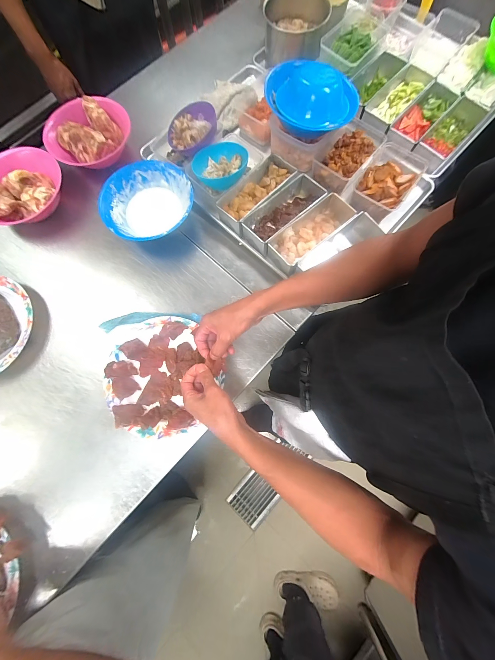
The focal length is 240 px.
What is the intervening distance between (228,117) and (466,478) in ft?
2.89

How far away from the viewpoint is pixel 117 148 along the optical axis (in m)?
0.65

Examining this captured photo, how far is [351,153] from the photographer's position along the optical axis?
60.7 centimetres

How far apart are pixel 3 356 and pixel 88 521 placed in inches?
15.57

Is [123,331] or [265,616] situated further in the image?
[265,616]

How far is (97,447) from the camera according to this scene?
51.9cm

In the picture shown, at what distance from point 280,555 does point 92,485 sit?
1075 millimetres

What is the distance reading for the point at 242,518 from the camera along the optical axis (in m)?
1.18

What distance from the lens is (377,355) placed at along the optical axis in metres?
0.21

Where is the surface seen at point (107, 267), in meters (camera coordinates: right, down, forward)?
(-0.349, -0.157, 0.603)

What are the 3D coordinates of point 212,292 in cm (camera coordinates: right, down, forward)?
(-8.4, -9.0, 58.2)

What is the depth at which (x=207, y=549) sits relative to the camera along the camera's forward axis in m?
1.16

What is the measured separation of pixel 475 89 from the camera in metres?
0.62

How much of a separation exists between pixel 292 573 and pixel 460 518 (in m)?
1.37

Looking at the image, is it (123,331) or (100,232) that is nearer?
(123,331)

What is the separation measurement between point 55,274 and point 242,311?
20.34 inches

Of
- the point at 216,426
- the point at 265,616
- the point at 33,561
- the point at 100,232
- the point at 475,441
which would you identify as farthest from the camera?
the point at 265,616

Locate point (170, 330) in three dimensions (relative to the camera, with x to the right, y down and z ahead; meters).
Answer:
(-0.168, 0.001, 0.531)

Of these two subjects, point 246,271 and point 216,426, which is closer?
point 216,426

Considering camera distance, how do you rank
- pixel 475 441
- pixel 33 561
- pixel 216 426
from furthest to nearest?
1. pixel 33 561
2. pixel 216 426
3. pixel 475 441

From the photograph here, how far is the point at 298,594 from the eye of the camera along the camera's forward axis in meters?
1.00

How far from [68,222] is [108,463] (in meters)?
0.62

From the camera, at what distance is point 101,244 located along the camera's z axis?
2.032ft
